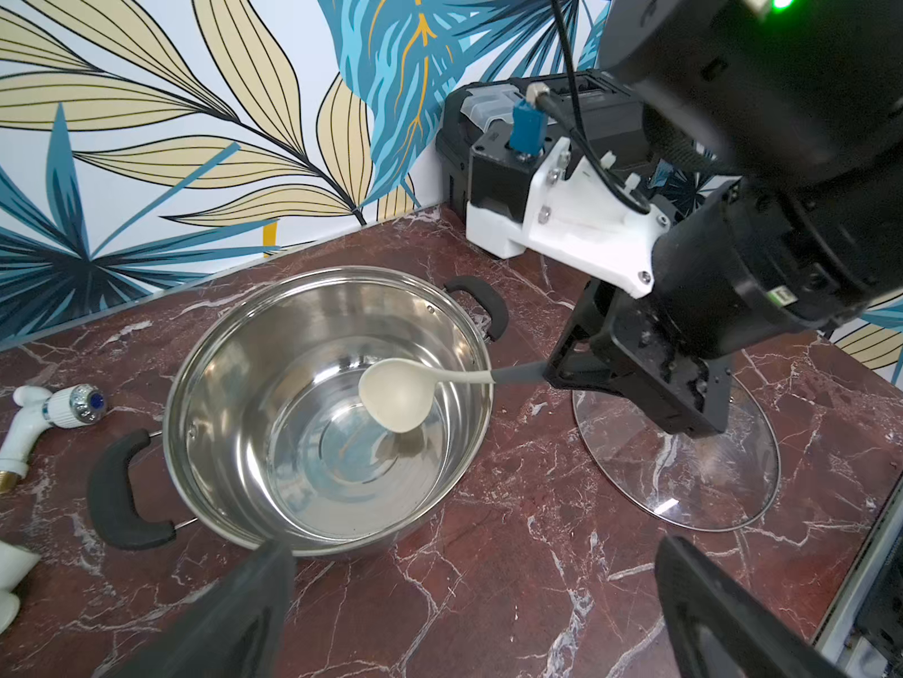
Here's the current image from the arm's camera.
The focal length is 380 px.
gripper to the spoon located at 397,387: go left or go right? left
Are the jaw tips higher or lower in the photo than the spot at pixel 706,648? higher
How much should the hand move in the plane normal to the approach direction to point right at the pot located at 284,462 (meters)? left 0.193 and down 0.194
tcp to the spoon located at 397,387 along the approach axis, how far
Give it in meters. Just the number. 0.257
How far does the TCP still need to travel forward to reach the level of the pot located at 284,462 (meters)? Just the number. 0.230
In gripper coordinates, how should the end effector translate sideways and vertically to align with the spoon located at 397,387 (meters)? left 0.076 and down 0.126
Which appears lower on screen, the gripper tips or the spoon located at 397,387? the gripper tips
